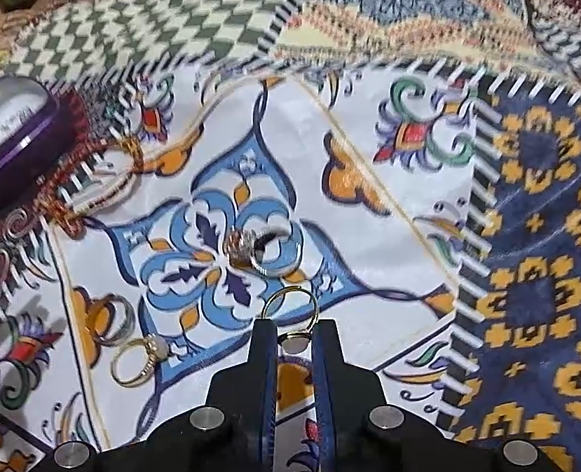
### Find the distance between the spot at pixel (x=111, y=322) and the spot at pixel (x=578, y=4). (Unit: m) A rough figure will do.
0.52 m

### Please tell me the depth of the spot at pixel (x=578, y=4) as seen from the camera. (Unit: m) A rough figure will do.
0.35 m

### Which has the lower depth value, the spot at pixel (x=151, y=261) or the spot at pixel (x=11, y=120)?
the spot at pixel (x=151, y=261)

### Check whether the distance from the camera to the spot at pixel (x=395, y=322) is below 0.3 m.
yes

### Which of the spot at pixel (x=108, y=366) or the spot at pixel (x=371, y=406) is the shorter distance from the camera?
the spot at pixel (x=371, y=406)

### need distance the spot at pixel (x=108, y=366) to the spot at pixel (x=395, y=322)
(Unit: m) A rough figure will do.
0.11 m

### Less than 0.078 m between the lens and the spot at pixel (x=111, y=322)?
no

